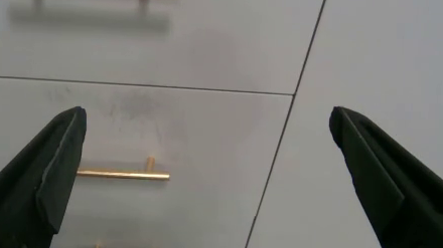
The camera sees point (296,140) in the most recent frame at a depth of 423 mm.
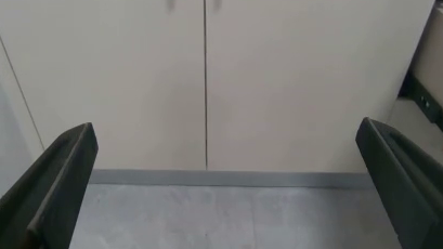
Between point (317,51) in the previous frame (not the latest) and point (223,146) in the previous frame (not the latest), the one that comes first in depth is point (317,51) in the previous frame (not the latest).
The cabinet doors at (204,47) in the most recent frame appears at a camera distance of 714 mm.
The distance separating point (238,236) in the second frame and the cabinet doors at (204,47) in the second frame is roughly 486 mm.
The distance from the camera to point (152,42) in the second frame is 706 mm.
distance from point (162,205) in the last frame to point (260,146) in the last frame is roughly 330 mm
